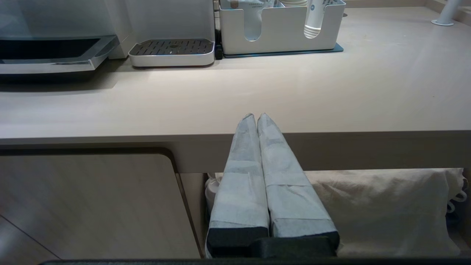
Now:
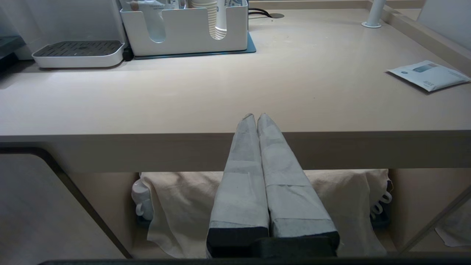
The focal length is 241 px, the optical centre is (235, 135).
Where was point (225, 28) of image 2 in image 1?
[319, 27]
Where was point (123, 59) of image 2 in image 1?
[215, 57]
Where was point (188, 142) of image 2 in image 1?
[325, 141]
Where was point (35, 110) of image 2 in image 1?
[156, 109]
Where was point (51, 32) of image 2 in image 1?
[140, 30]
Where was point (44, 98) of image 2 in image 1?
[157, 97]
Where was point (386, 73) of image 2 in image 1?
out of view
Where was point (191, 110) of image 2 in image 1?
[317, 108]
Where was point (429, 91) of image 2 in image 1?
out of view
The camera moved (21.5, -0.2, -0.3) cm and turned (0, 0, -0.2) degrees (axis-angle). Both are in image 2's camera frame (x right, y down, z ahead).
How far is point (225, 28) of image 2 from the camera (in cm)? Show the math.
Same point in image 1: (319, 27)
Lens distortion: small
With the camera's turn undone = (319, 27) rotated by (0, 0, 0.2) degrees = (319, 27)
Shift in x = 319 - 225 = 94 px
Pixels from centre = 319 - 235 = 84 px
Depth = (focal length · move right - pixels from centre · move ahead) / shift = (241 · 21.5 - 84 · (-0.3)) / 94 = (5181.5 - (-25.2)) / 94 = 5206.7 / 94 = 55.4 cm
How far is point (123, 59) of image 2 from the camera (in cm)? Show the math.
Same point in image 1: (215, 57)
Lens distortion: small
With the camera's turn undone = (215, 57) rotated by (0, 0, 0.2) degrees = (215, 57)
Shift in x = 215 - 123 = 92 px
Pixels from centre = 215 - 235 = -20 px
Depth = (focal length · move right - pixels from centre · move ahead) / shift = (241 · 21.5 - (-20) · (-0.3)) / 92 = (5181.5 - 6) / 92 = 5175.5 / 92 = 56.3 cm
